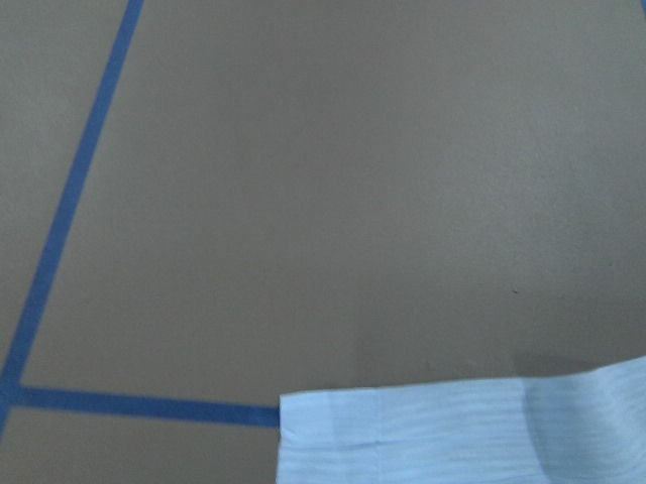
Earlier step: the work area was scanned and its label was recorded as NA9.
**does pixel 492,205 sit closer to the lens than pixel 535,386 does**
No.

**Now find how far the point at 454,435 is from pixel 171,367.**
14.4 cm.

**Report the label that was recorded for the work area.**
NA9

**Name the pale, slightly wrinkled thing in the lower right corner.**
A piece of fabric

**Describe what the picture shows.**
A piece of pale, light-blue or white fabric lies at the lower right of a plain grey-brown surface marked with blue lines.

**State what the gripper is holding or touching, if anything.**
No gripper is visible in the photo, so nothing can be seen being held or touched.

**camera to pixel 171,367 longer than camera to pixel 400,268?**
No.

